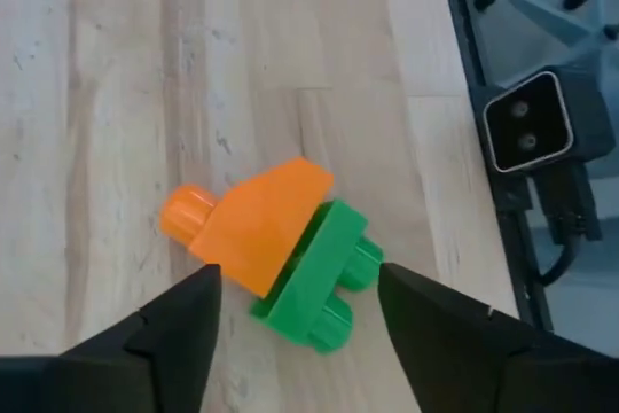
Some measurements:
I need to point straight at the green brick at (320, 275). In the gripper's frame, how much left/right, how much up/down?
Right by 14 mm / down by 24 mm
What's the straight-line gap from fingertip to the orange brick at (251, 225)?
Approximately 50 mm
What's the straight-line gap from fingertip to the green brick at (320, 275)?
Approximately 50 mm
